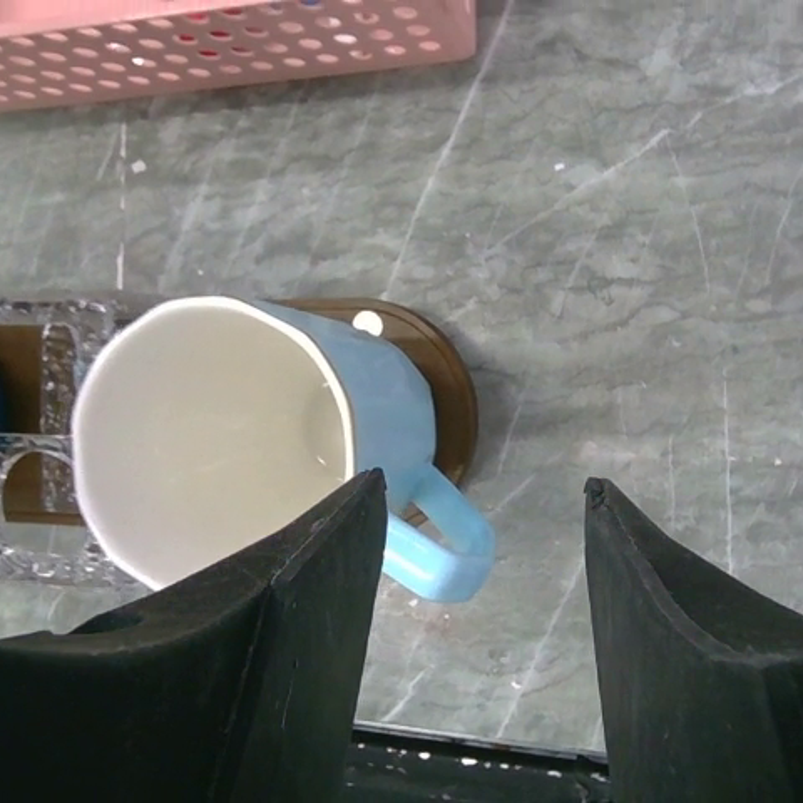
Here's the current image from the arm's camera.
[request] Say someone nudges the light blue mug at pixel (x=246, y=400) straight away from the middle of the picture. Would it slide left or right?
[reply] left
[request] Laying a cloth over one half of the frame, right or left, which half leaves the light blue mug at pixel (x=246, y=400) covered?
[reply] left
